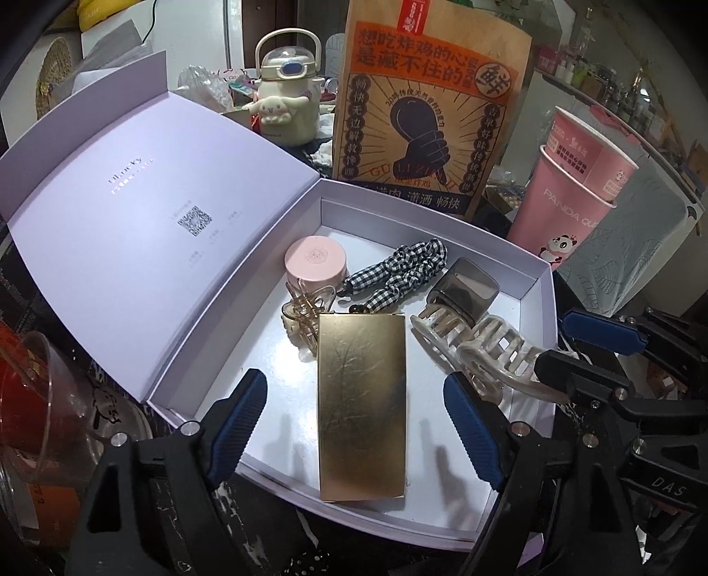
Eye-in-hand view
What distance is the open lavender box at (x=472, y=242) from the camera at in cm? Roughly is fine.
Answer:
22 cm.
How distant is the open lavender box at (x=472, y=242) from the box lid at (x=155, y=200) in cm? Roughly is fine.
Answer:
26 cm.
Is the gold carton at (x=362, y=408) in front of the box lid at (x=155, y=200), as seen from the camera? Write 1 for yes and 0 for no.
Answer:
1
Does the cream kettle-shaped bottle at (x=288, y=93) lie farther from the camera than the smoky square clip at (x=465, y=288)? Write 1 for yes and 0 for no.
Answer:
1
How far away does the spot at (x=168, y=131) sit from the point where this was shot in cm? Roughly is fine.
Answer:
17 cm.
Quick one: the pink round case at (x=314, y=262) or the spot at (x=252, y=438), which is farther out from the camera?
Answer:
The pink round case at (x=314, y=262).
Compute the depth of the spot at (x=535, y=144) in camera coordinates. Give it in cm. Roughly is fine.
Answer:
109 cm.
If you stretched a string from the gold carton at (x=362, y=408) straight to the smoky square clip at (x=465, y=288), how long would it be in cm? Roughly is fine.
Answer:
12 cm.
